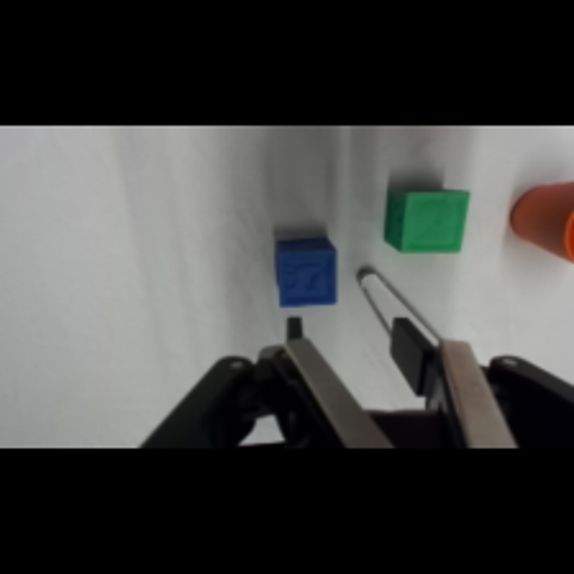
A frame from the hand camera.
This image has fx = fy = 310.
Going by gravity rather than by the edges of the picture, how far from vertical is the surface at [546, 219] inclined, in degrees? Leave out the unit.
8

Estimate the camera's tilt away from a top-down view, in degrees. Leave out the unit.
18

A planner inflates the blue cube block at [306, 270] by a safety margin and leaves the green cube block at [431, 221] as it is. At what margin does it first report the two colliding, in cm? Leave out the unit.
5.8

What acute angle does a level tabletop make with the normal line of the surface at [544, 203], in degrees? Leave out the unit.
7

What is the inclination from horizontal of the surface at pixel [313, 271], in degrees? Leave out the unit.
1

